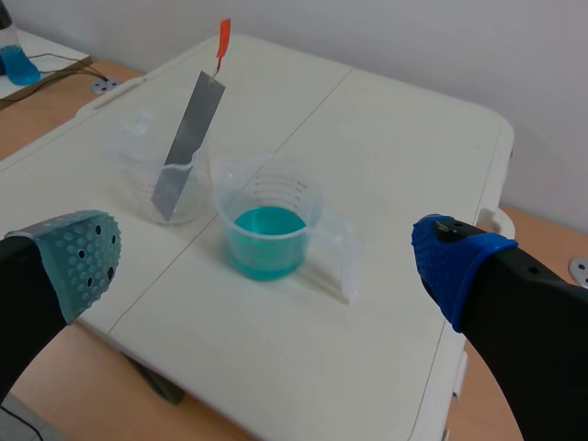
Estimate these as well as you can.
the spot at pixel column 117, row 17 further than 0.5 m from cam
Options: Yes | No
Yes
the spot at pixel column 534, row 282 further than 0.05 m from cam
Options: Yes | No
Yes
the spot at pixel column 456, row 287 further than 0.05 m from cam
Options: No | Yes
Yes
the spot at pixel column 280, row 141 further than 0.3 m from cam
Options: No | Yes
Yes
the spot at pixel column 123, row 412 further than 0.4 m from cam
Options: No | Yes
Yes
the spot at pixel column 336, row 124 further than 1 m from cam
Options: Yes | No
No
